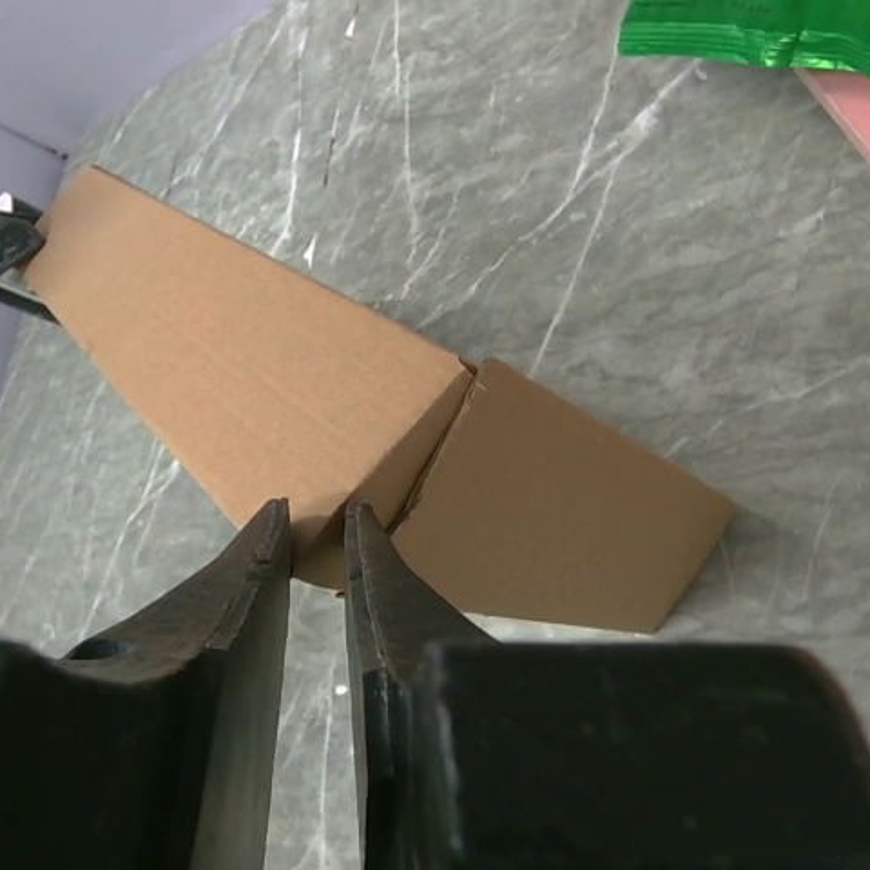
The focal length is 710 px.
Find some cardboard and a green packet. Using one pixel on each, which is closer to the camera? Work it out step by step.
Cardboard: at (280, 388), depth ≈ 17.7 cm
Green packet: at (820, 35), depth ≈ 24.7 cm
Depths: 17.7 < 24.7
Closer to the camera: cardboard
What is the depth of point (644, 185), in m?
0.344
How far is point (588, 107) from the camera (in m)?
0.380
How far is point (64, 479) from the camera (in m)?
0.663
